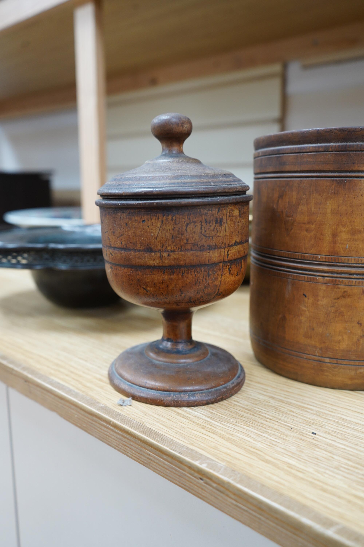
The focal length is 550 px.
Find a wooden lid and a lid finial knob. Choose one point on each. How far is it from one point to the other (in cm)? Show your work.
Wooden lid: at (173, 169), depth ~ 34.1 cm
Lid finial knob: at (171, 132), depth ~ 35.8 cm
Difference across the image ~ 2.7 cm
Depth difference = 35.8 - 34.1 = 1.7 cm
Distance = sqrt(difference across the image**2 + depth difference**2) = sqrt(2.7**2 + 1.7**2) = 3.2 cm
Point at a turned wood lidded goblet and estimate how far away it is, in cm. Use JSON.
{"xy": [175, 267], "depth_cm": 34.0}
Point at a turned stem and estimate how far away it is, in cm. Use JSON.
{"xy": [177, 326], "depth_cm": 39.3}
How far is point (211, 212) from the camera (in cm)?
33.5
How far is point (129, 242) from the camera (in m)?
0.343
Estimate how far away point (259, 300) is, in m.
0.414
